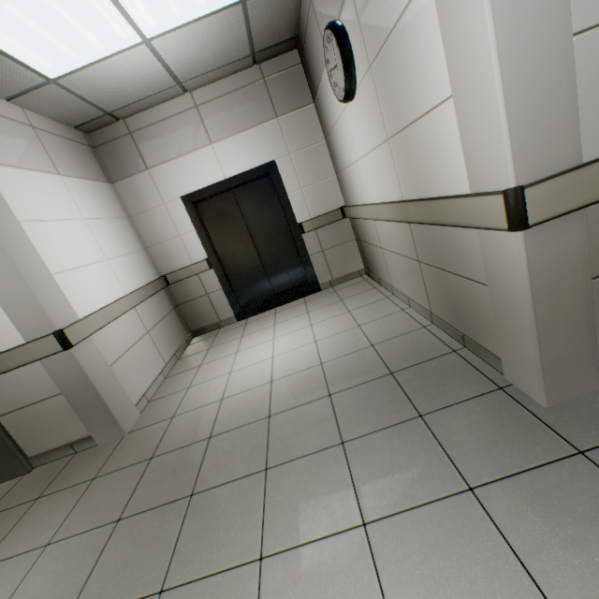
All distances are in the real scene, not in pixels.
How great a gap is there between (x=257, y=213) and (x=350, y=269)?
1725 mm

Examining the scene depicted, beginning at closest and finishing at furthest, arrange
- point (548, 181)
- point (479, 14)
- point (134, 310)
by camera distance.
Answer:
1. point (479, 14)
2. point (548, 181)
3. point (134, 310)

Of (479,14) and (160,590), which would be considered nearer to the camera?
(479,14)

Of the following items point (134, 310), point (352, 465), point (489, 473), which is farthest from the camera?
point (134, 310)

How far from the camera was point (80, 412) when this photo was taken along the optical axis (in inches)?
108

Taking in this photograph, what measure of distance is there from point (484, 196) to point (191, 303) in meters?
4.44

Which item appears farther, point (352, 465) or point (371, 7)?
point (371, 7)

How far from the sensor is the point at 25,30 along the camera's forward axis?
2264mm

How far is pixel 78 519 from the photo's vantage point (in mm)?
2031

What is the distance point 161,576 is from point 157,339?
116 inches

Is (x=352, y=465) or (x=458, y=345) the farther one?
(x=458, y=345)

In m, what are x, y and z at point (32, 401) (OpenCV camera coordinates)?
(-2.43, 0.93, 2.72)

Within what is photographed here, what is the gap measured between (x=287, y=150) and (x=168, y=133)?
1695 mm

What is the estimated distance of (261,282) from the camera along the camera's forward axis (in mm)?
4992

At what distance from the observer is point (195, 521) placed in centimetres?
169

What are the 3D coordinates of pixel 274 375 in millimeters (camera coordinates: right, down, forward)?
(-240, 738, 2896)

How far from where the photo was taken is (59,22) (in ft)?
7.57

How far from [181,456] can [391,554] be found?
1659 mm

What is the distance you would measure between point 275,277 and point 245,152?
1924mm

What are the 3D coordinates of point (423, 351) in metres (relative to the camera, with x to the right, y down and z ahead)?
(1.00, 0.42, 2.40)

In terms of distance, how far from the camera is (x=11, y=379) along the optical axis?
8.70 ft

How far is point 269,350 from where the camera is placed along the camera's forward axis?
349 centimetres

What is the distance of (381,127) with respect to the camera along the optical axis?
2.34 metres
